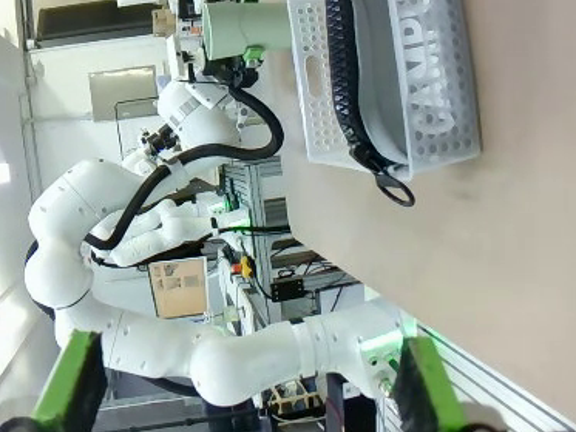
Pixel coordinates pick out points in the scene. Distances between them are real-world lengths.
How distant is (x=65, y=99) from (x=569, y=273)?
5.403 m

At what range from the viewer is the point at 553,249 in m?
0.422

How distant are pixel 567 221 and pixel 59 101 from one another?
541.7 cm

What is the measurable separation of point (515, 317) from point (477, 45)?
0.247 metres

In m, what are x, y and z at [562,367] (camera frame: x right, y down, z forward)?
(0.234, 0.128, 0.425)

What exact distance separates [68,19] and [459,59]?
17.432 feet

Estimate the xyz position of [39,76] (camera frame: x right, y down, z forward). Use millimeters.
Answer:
(-2409, -1363, 5002)

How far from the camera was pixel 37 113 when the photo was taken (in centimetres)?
508.7

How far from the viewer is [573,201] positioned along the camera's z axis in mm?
386

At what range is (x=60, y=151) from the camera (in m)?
5.224

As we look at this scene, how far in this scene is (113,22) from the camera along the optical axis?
5.023 meters

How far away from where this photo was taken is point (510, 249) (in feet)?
1.608

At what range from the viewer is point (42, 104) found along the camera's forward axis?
16.652ft

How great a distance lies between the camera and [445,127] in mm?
448

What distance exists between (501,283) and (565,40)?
0.818 ft

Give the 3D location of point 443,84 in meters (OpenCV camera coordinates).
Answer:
(0.130, -0.106, 0.443)

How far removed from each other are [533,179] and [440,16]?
0.152 metres

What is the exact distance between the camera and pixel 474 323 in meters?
0.581
